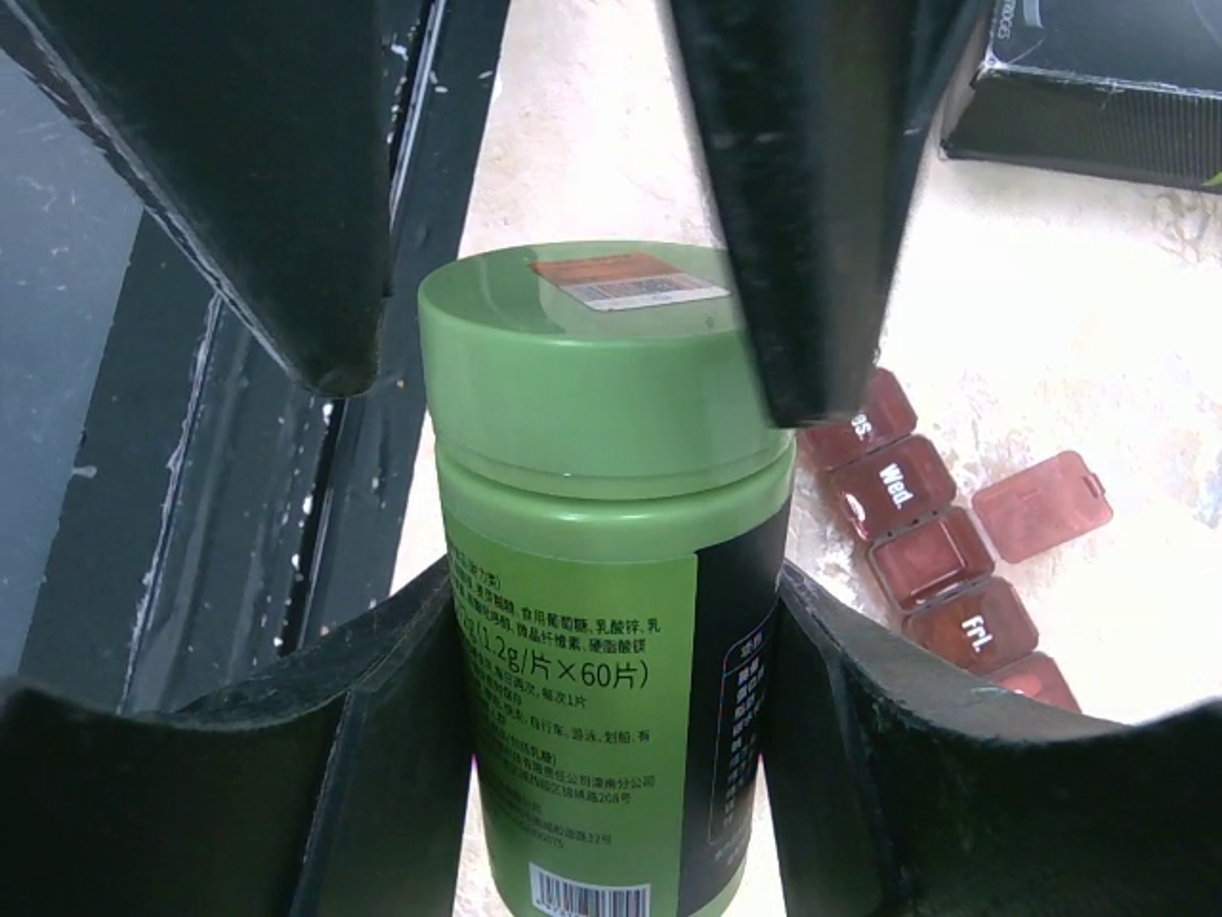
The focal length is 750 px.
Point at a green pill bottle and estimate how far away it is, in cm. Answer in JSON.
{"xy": [617, 469], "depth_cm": 8.1}
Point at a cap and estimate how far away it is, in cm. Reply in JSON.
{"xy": [592, 373], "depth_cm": 7.7}
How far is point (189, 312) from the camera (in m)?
0.33
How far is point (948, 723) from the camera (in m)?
0.07
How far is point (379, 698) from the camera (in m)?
0.08
